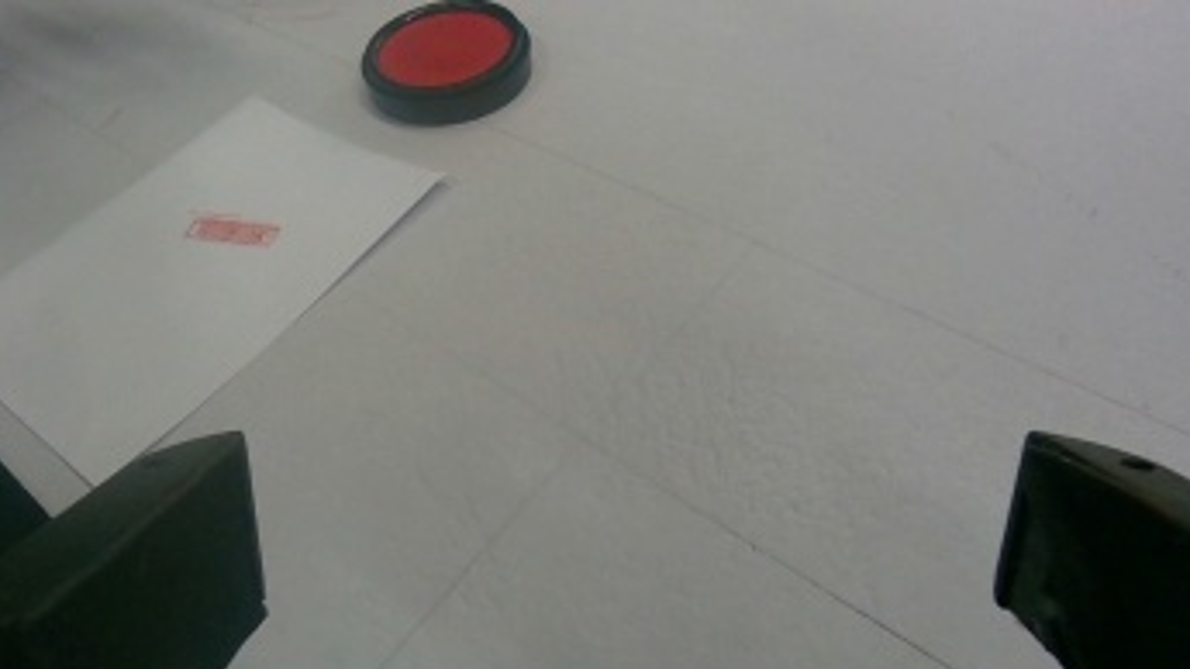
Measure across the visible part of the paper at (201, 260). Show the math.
True size ≈ 14.7 cm
Edge pixels: (14, 410), (345, 145)
Size in pixels = √((345 - 14)² + (410 - 145)²) = 424 px
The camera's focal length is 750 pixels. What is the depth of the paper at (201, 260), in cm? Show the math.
Depth = focal length × true size / size in pixels = 750 × 14.7 / 424 = 26.0 cm
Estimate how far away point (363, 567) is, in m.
0.193
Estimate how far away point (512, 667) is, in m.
0.176
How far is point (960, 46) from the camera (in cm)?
29.3
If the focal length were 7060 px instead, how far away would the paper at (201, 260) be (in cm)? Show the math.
Depth = focal length × true size / size in pixels = 7060 × 14.7 / 424 = 244.8 cm
